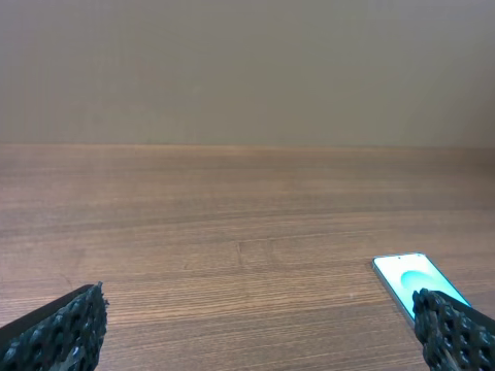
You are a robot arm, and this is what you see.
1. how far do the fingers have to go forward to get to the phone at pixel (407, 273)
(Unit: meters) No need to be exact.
~0.21 m
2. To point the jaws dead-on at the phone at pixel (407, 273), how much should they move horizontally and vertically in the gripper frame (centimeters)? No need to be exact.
15 cm to the right; 17 cm down
